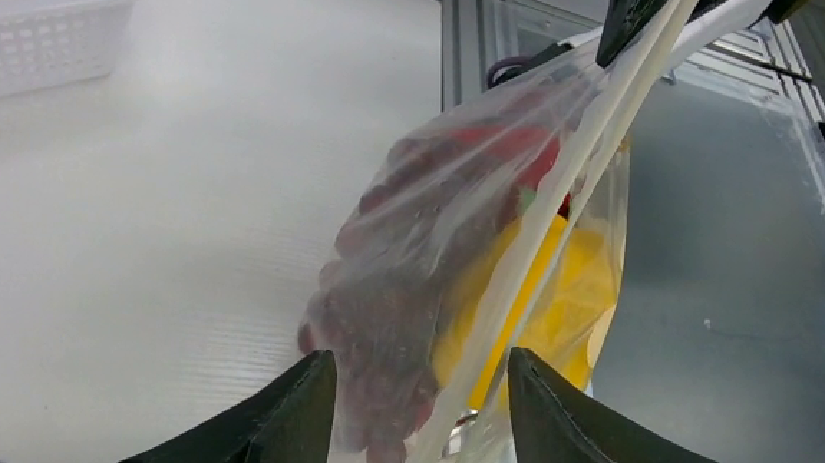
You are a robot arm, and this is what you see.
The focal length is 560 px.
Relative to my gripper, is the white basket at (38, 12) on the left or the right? left
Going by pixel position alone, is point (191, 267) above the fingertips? yes
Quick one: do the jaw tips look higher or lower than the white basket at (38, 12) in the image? lower
